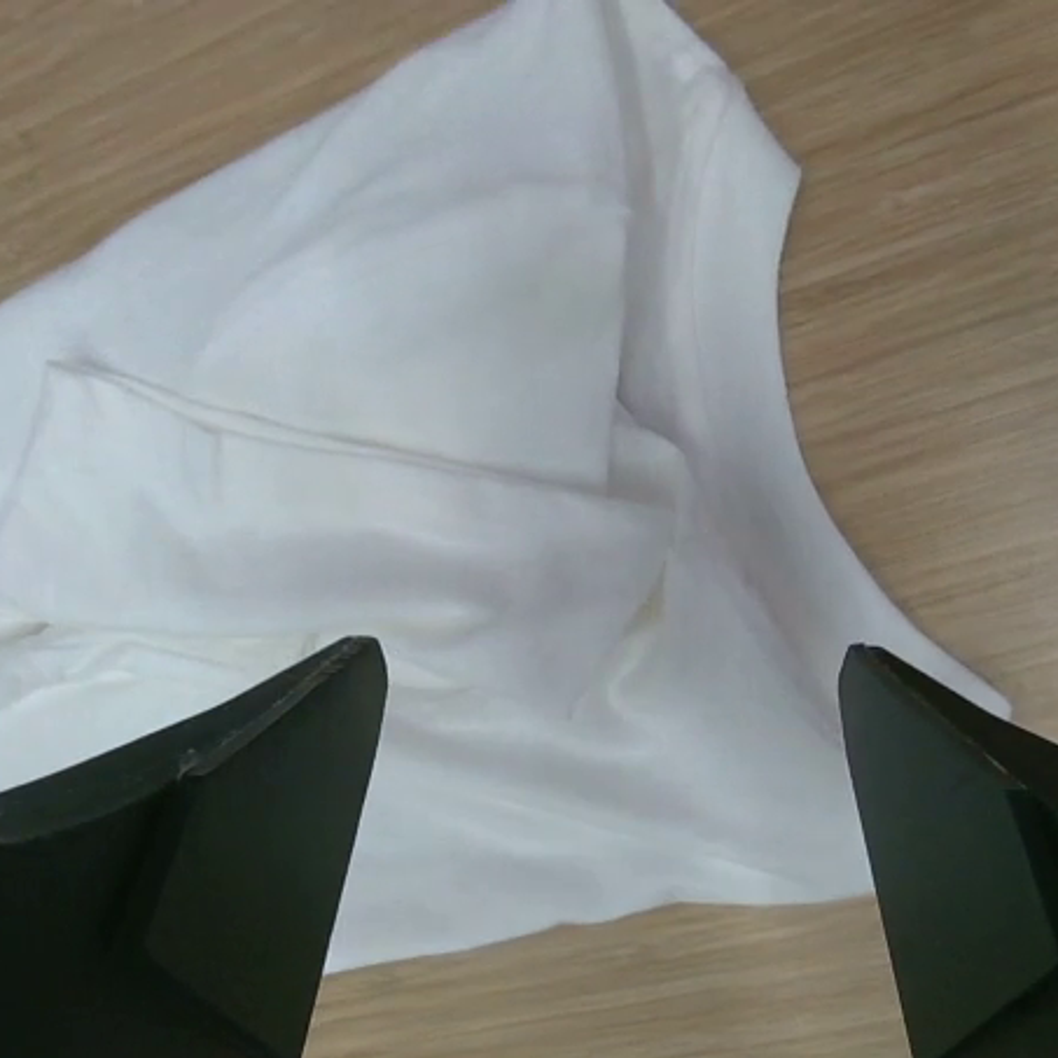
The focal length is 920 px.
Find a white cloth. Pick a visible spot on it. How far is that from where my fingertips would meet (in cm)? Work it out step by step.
Where the fingertips would meet: pixel (605, 670), depth ≈ 14.9 cm
White cloth: pixel (428, 384), depth ≈ 25.4 cm
Ahead = object depth − fingertip depth = 25.4 − 14.9 = 10.5 cm
Right of the fingertips ≈ -5.1 cm
Down from the fingertips ≈ -6.7 cm
Total distance = √(ahead² + right² + down²) = √(10.5² + (-5.1)² + (-6.7)²) = 13.5 cm
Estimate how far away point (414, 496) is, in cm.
25.8
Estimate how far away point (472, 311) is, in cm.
25.0
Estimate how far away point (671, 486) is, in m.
0.24
